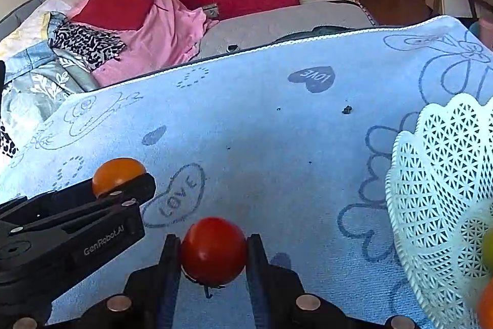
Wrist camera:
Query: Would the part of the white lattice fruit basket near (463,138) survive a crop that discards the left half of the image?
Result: yes
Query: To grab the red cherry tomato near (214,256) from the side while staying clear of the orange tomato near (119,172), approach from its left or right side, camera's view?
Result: right
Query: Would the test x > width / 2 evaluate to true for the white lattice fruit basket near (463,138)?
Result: yes
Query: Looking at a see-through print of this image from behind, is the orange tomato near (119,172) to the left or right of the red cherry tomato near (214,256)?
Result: right
